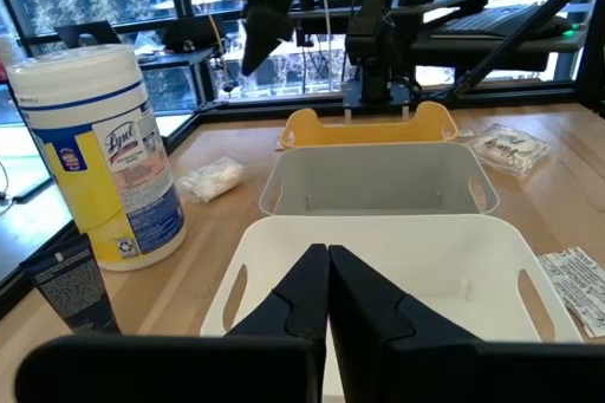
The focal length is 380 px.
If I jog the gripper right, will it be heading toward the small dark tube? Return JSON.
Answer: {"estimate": false}
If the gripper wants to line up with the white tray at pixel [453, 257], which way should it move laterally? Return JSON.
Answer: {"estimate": "right"}
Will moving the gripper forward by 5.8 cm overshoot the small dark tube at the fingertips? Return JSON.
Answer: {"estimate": false}
